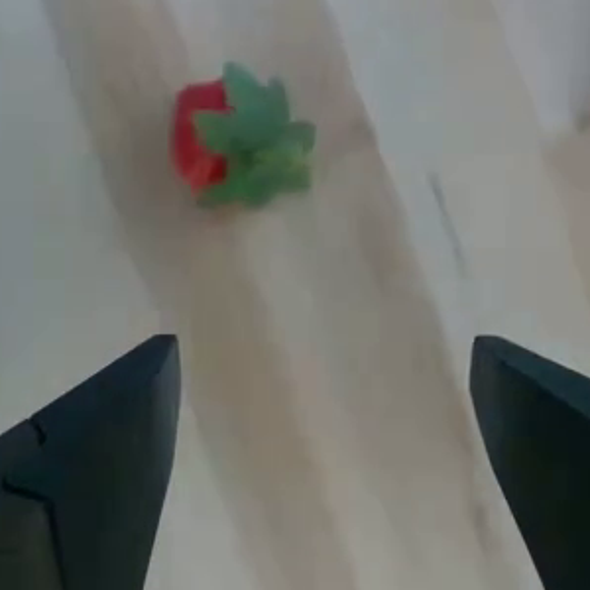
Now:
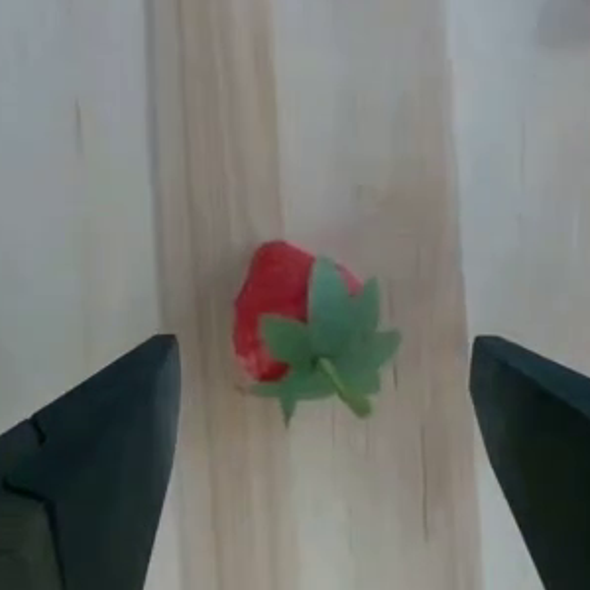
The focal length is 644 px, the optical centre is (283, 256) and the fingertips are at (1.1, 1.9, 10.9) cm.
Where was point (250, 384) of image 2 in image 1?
[199, 194]
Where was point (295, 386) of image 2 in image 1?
[238, 189]
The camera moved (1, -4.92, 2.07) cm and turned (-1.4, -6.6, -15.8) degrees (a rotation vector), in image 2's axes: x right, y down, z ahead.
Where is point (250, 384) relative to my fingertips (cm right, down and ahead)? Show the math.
Match in image 1: (199, 194)
Lens distortion: small
Corrected for the turn = (199, 194) rotated by (1.4, 6.6, 15.8) degrees = (295, 168)
Parallax in y = 168 - 384 = -216 px
Pixels from centre = 168 - 256 = -88 px
Depth = (focal length · move down - pixels from centre · move ahead) / parallax = (644 · (-4.92) - (-88) · 2.07) / (-216) = (-3168.48 - (-182.16)) / (-216) = -2986.32 / (-216) = 13.8 cm
Right of the camera = (x - centre x) · depth / focal length = (250 - 283) · 13.8 / 644 = -0.7 cm
Down from the camera = (y - centre y) · depth / focal length = (384 - 256) · 13.8 / 644 = 2.7 cm
Offset = (right, down, depth) - fingertips = (-0.7, 2.7, 13.8) - (1.1, 1.9, 10.9) = (-1.8, 0.8, 2.9) cm
Would closing now pinch that exact spot? no
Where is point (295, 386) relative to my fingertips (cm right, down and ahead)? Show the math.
Match in image 1: (238, 189)
Lens distortion: small
Corrected for the turn = (238, 189) rotated by (1.4, 6.6, 15.8) degrees = (333, 174)
Parallax in y = 174 - 386 = -212 px
Pixels from centre = 174 - 256 = -82 px
Depth = (focal length · move down - pixels from centre · move ahead) / parallax = (644 · (-4.92) - (-82) · 2.07) / (-212) = (-3168.48 - (-169.74)) / (-212) = -2998.74 / (-212) = 14.1 cm
Right of the camera = (x - centre x) · depth / focal length = (295 - 283) · 14.1 / 644 = 0.3 cm
Down from the camera = (y - centre y) · depth / focal length = (386 - 256) · 14.1 / 644 = 2.8 cm
Offset = (right, down, depth) - fingertips = (0.3, 2.8, 14.1) - (1.1, 1.9, 10.9) = (-0.8, 0.9, 3.2) cm
Would closing now pinch that exact spot? no
